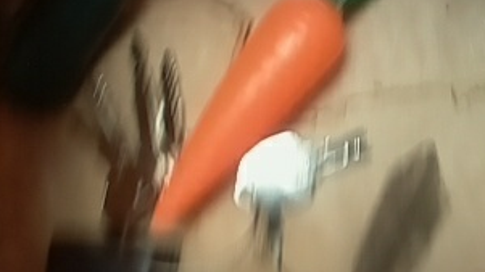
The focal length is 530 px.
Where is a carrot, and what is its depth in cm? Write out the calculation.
Position in the image: (294, 49)
Endpoints: (237, 57), (301, 105)
Size in pixels = √((301 - 237)² + (105 - 57)²) = 80 px
Physical size ≈ 2.8 cm
Depth = focal length · physical size / size in pixels = 530 · 2.8 / 80 = 18.6 cm
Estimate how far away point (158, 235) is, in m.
0.21
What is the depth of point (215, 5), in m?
0.21
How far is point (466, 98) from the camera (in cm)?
20.5
